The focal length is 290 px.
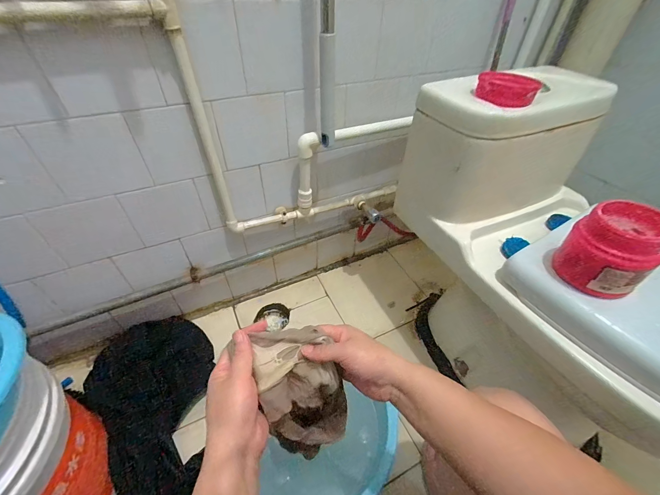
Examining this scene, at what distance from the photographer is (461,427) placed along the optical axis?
283mm

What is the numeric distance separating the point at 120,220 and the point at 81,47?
315 millimetres

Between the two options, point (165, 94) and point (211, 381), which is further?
point (165, 94)

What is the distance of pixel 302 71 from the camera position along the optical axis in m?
0.594

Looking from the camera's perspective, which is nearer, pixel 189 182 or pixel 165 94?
pixel 165 94

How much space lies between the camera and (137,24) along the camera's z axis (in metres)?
0.444

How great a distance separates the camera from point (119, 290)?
0.717 meters

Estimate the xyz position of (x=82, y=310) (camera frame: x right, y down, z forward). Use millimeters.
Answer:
(-597, 152, 698)

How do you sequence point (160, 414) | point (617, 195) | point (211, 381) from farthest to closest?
point (160, 414), point (617, 195), point (211, 381)

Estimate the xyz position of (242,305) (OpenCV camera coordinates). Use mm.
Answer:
(-283, 187, 937)

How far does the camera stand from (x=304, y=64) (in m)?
0.589

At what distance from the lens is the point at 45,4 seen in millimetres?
390

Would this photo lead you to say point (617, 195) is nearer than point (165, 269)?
Yes

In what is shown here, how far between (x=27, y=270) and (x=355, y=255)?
0.866m

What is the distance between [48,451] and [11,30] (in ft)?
1.941

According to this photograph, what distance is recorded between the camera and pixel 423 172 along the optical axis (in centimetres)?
63.3

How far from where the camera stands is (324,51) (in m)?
0.537

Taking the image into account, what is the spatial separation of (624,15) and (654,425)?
35.50 inches

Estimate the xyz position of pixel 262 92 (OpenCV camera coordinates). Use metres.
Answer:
(-0.138, -0.318, 0.592)

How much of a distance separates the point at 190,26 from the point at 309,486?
2.849ft

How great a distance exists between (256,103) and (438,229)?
0.457 metres

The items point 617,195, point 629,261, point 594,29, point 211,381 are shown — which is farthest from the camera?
point 594,29

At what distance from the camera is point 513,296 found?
48.2 cm
